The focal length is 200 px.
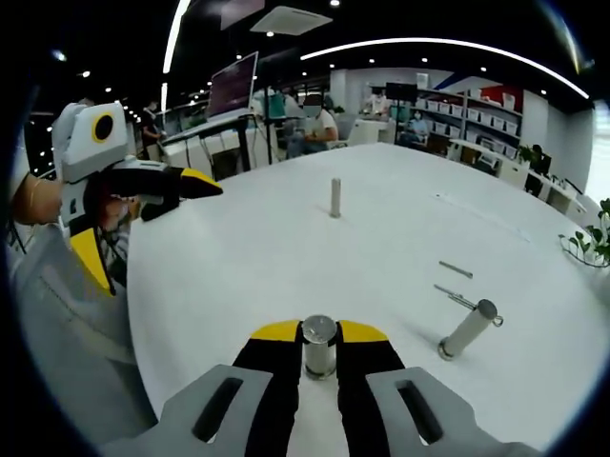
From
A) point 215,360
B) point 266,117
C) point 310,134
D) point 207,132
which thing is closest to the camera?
point 215,360

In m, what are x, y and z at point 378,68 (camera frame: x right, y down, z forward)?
(1.800, -4.651, 4.088)

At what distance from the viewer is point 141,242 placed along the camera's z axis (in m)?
0.274

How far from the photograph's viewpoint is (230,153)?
2.050 m

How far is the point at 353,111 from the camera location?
512.5 centimetres

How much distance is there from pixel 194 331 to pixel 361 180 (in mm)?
450

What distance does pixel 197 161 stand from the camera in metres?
1.656

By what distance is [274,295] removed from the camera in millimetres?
195

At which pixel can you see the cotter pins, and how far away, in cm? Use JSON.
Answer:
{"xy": [452, 297], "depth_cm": 17.7}

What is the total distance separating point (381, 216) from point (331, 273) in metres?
0.156

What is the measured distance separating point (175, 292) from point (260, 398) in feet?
0.691

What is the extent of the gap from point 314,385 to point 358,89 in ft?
21.124

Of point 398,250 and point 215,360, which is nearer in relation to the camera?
point 215,360

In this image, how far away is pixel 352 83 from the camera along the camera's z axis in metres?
4.804

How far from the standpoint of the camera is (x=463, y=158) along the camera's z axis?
340.4 centimetres

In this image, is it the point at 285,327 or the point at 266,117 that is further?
the point at 266,117

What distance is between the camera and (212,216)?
1.123ft

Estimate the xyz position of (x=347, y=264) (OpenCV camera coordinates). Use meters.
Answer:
(0.038, 0.038, 0.233)
